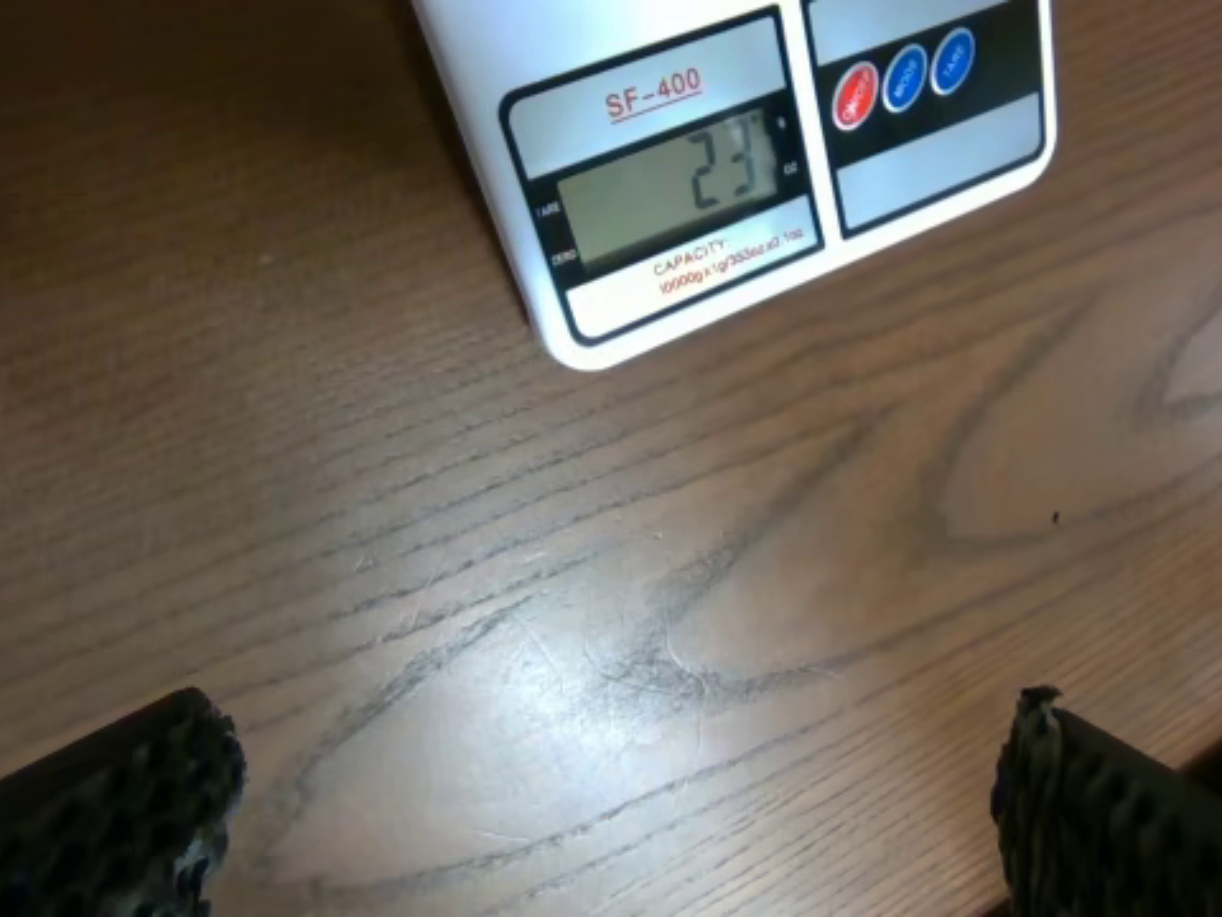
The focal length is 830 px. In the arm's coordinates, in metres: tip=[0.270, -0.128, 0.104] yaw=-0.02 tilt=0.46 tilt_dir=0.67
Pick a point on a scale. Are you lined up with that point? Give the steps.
Scale: pixel (719, 141)
Going straight down, the gripper lands at: (455, 521)
Error right in the picture: about 0.056 m
Error up in the picture: about 0.088 m
Picture right, in the arm's axes = (cos(yaw), sin(yaw)) = (cos(-0.02), sin(-0.02)) = (1.000, -0.020)
Picture up, in the arm's axes = (-sin(yaw), cos(yaw)) = (0.020, 1.000)
Move = error right * picture right + error up * picture up = 0.056 * (1.000, -0.020) + 0.088 * (0.020, 1.000) = (0.058, 0.087) m
New position = tip + move = (0.270, -0.128) + (0.058, 0.087) = (0.328, -0.041) m
Distance to move = sqrt(0.058^2 + 0.087^2) = 0.105 m
Lined up (within 0.02 m)? 0.105 >= 0.02, so no
